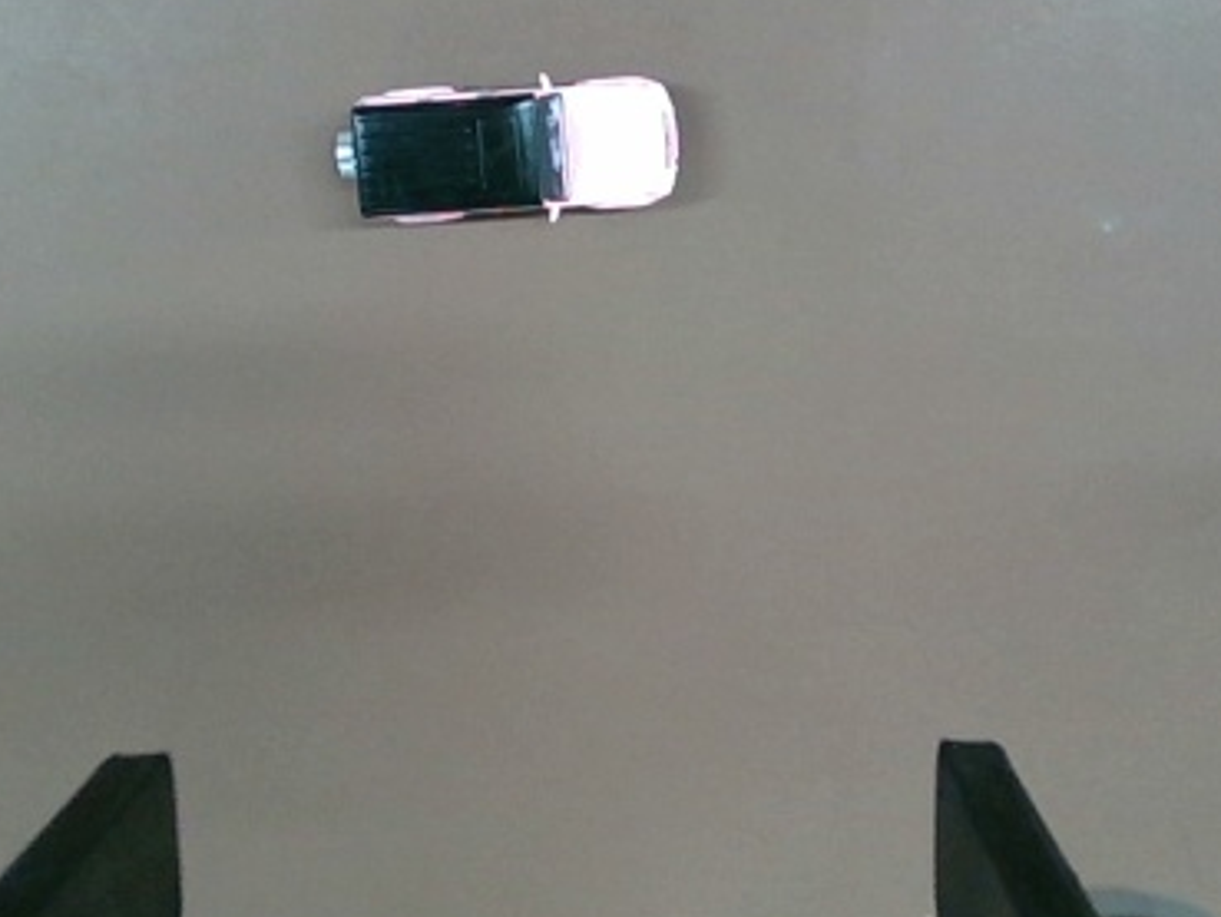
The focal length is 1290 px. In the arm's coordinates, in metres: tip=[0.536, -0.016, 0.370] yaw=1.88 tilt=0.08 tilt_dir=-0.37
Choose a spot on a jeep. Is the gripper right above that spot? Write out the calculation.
Jeep: at (514, 153)
Going straight down, the gripper lands at: (667, 297)
Offset right in the image ≈ -0.057 m
Offset up in the image ≈ 0.062 m
Image right, in the arm's axes = (cos(yaw), sin(yaw)) = (cos(1.88), sin(1.88)) = (-0.304, 0.953)
Image up, in the arm's axes = (-sin(yaw), cos(yaw)) = (-0.953, -0.304)
Move = offset right × image right + offset up × image up = -0.057 × (-0.304, 0.953) + 0.062 × (-0.953, -0.304) = (-0.042, -0.073) m
Goal = tip + move = (0.536, -0.016) + (-0.042, -0.073) = (0.494, -0.089) m
Length of the move = √((-0.042)² + (-0.073)²) = 0.084 m
Lined up (within 0.02 m)? 0.084 ≥ 0.02, so no
